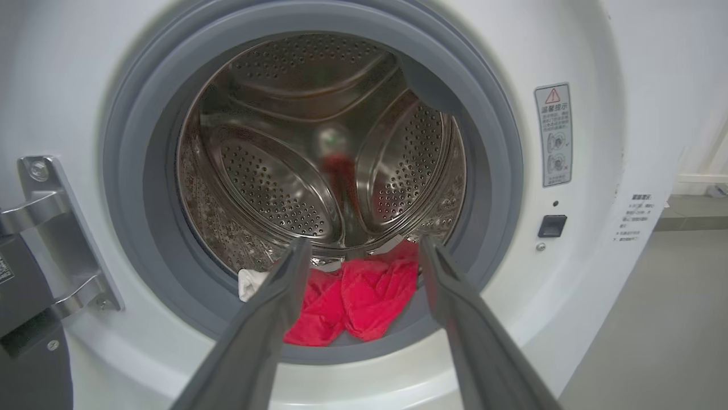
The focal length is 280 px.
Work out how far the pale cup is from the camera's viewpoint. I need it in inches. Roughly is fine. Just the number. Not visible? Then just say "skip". skip
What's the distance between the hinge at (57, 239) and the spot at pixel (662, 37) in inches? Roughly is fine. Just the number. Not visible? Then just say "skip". 17
